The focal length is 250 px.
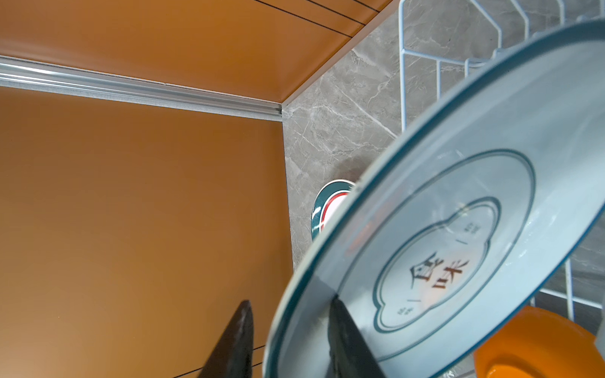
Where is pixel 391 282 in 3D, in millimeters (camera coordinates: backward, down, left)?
(-112, 37, -37)

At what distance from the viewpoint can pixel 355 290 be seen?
0.101 metres

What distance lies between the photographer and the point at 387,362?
0.150 m

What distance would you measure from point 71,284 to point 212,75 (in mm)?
515

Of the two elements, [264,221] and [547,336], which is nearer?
[547,336]

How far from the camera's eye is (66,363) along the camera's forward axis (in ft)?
1.618

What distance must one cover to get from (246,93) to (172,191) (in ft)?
1.052

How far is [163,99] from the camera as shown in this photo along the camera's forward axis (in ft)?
2.031

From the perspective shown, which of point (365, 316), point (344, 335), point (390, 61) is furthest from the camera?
point (390, 61)

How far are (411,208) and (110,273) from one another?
0.657 metres

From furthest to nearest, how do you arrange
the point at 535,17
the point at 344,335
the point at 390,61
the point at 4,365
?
the point at 4,365 → the point at 390,61 → the point at 535,17 → the point at 344,335

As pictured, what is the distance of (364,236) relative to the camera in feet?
0.282

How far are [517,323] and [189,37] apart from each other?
0.613 meters

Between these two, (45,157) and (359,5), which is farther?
(45,157)

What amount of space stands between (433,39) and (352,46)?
182 millimetres

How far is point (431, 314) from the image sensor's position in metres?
0.147

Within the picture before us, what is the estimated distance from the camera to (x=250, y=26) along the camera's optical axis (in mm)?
457

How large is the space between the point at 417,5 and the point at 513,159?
38.3 centimetres

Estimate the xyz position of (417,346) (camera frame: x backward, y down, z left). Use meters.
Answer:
(-0.159, 0.085, -0.067)

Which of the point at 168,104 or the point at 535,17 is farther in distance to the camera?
the point at 168,104

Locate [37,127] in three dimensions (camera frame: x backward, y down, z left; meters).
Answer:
(-0.492, -0.121, 0.554)

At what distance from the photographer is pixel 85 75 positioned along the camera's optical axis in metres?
0.523

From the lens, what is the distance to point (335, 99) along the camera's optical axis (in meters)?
0.535
